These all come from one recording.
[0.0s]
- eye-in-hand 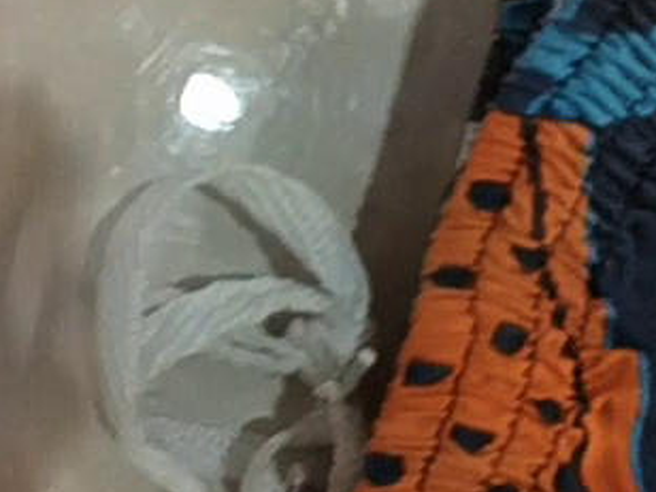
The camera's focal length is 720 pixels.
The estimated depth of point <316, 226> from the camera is 4 inches.
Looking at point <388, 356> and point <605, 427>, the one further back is point <388, 356>.
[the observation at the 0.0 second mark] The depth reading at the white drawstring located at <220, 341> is 4 inches.
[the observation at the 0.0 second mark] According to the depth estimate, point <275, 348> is 4 inches from the camera.
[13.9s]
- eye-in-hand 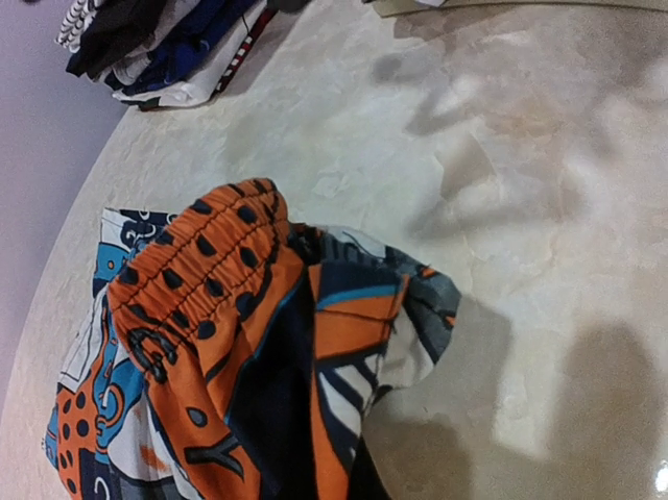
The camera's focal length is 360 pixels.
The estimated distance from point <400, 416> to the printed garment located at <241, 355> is 3 inches.
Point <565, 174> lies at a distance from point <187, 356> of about 7 inches.
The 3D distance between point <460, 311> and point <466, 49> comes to 7 inches.
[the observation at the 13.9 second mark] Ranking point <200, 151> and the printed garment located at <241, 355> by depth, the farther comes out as point <200, 151>.
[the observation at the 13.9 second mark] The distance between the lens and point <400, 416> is 5 inches.
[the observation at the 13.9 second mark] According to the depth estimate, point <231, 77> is 13 inches from the camera.
